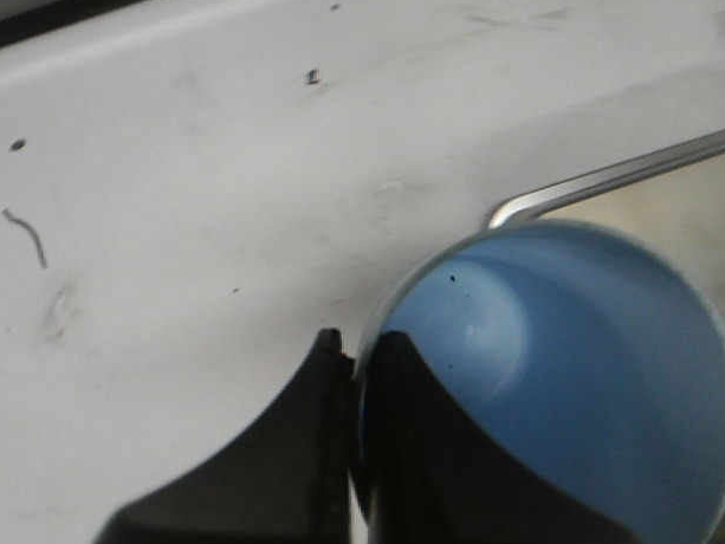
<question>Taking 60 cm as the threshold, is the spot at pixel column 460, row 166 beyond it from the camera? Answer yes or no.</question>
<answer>No.</answer>
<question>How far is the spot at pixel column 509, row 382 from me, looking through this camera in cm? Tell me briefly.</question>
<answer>It's about 19.0 cm away.</answer>
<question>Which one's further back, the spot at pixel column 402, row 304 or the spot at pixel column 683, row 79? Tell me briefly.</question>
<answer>Farther: the spot at pixel column 683, row 79</answer>
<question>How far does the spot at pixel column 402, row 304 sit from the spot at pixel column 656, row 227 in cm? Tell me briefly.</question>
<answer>~12.5 cm</answer>
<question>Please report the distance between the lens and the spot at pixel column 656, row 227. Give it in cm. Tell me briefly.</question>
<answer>Looks like 24.3 cm.</answer>
